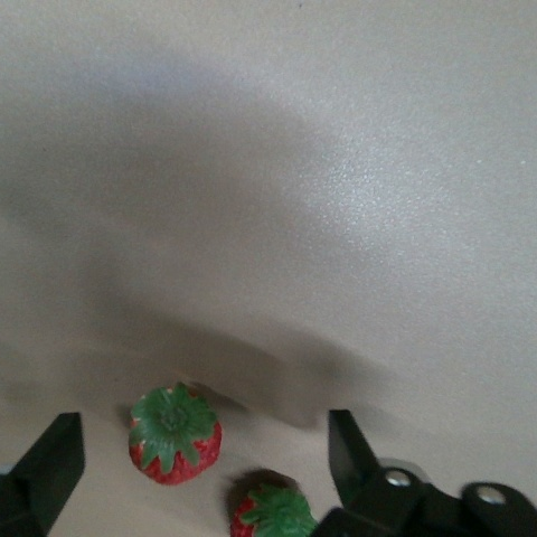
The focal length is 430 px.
Is the width of the strawberry @ (177,431) above 2 centimetres?
yes
